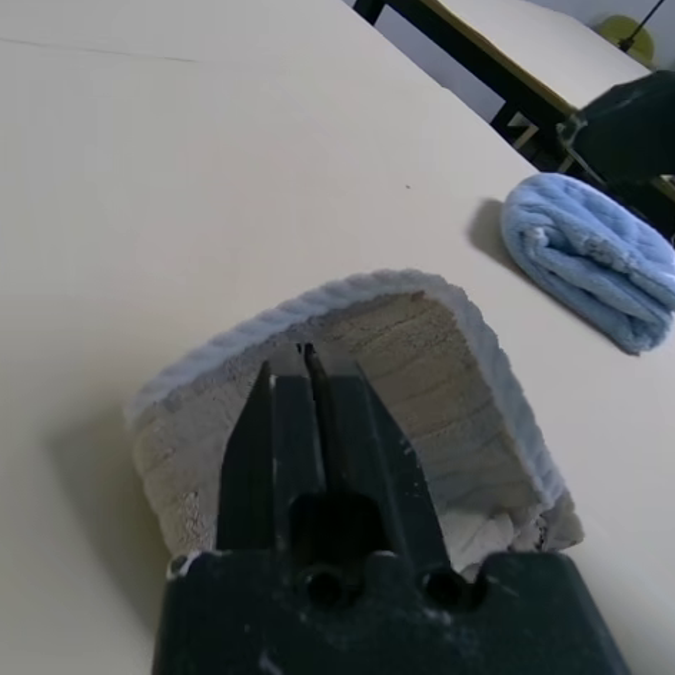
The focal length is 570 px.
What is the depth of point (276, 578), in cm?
6.3
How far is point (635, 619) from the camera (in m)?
0.26
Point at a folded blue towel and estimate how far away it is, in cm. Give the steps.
Position in the image: (598, 258)
Edge pixels: (510, 192), (674, 317)
Span in pixels = sqrt((674 - 510)^2 + (317 - 192)^2) = 206 px
Actual span ≈ 15.4 cm
Distance from the camera = focal length * actual span / span in pixels = 570 * 15.4 / 206 = 42.6 cm
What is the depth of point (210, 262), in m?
0.30
